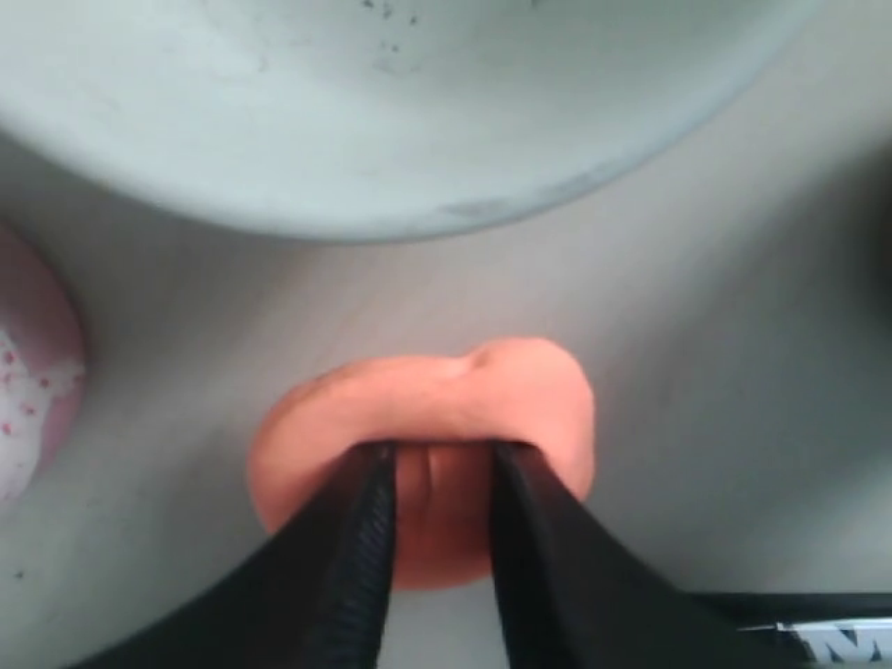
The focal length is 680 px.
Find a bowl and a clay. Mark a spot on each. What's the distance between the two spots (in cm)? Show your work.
Bowl: at (317, 119), depth ≈ 9.7 cm
Clay: at (516, 389), depth ≈ 11.3 cm
Offset in the image plane ≈ 5.0 cm
Depth offset = 11.3 - 9.7 = 1.6 cm
Total distance = √(offset in the image plane² + depth offset²) = √(5.0² + 1.6²) = 5.2 cm
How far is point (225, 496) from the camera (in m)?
0.14
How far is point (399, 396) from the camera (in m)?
0.11
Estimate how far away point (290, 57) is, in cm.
11.3
